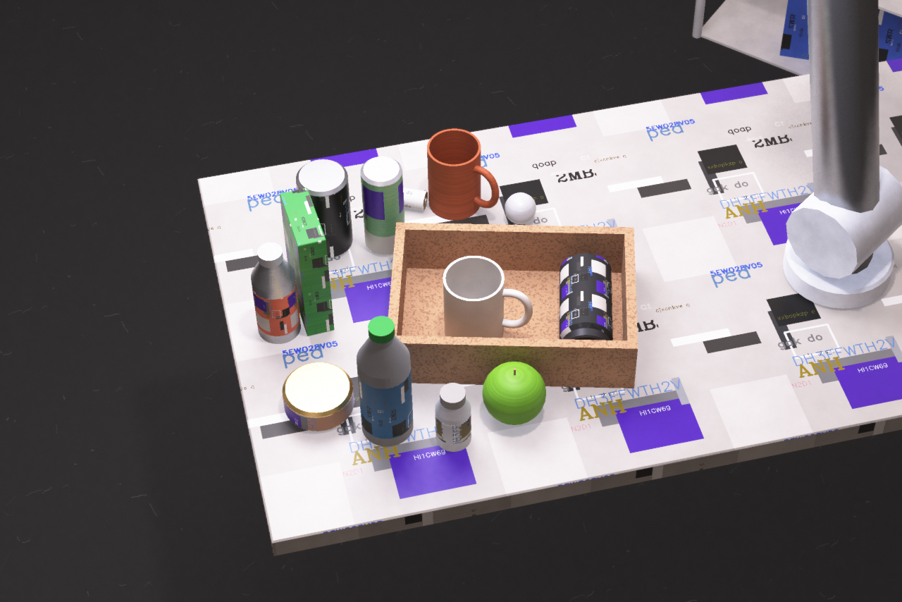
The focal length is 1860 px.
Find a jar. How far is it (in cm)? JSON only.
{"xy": [585, 298], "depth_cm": 227.5}
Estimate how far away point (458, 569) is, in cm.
283.1
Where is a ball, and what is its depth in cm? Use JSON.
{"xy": [520, 208], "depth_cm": 242.4}
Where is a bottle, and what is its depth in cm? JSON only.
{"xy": [385, 385], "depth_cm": 212.8}
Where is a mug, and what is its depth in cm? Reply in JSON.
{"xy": [478, 299], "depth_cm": 223.4}
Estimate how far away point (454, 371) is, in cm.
225.8
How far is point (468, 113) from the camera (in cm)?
350.6
